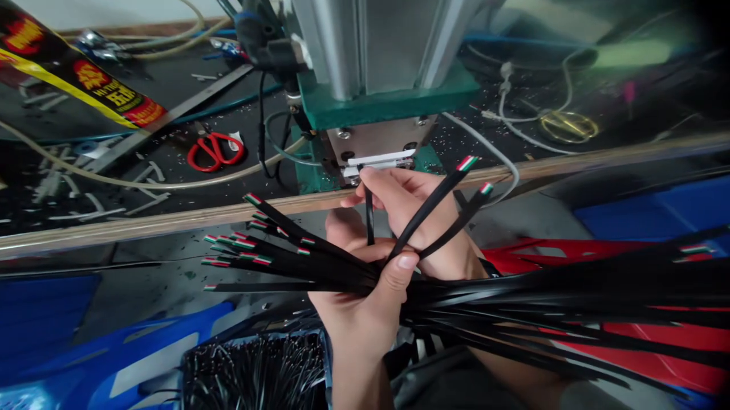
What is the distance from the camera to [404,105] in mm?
83

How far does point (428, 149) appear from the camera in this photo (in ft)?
0.779

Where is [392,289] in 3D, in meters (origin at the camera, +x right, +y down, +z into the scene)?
(0.021, 0.079, 0.124)

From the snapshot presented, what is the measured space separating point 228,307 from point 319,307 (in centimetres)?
99.6

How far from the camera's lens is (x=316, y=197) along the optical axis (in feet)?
0.679

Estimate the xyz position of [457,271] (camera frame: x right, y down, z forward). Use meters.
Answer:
(0.070, 0.066, 0.131)

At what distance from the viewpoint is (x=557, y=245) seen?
768 millimetres

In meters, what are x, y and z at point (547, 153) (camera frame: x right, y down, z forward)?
(0.263, -0.094, 0.252)

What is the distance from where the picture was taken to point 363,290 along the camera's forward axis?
130 mm

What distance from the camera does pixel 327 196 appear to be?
20.7cm

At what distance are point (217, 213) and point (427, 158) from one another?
0.266 metres

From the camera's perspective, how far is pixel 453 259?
0.422 feet

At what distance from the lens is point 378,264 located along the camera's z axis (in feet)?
0.433

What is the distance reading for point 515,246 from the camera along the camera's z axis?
75.7 cm

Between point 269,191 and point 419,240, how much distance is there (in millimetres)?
201
